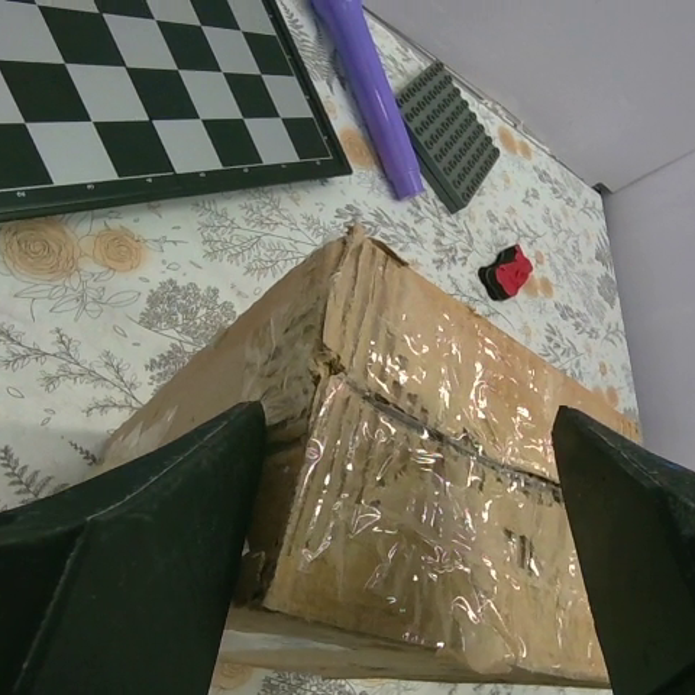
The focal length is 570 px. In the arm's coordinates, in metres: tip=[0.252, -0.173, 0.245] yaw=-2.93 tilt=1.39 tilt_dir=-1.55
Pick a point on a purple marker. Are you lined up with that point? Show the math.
Purple marker: at (374, 109)
Spot straight below the gripper: (391, 426)
Offset right in the image ≈ 0.140 m, ignoring height (the point only appears left of the landing spot because of the viewpoint)
Offset up in the image ≈ 0.371 m
Image right, in the arm's axes = (cos(yaw), sin(yaw)) = (cos(-2.93), sin(-2.93)) = (-0.978, -0.210)
Image up, in the arm's axes = (-sin(yaw), cos(yaw)) = (0.210, -0.978)
Move = offset right · image right + offset up · image up = 0.140 · (-0.978, -0.210) + 0.371 · (0.210, -0.978) = (-0.059, -0.392) m
Target = tip + move = (0.252, -0.173) + (-0.059, -0.392) = (0.193, -0.565) m
Length of the move = √((-0.059)² + (-0.392)²) = 0.396 m
Lined up (within 0.02 m)? 0.396 ≥ 0.02, so no
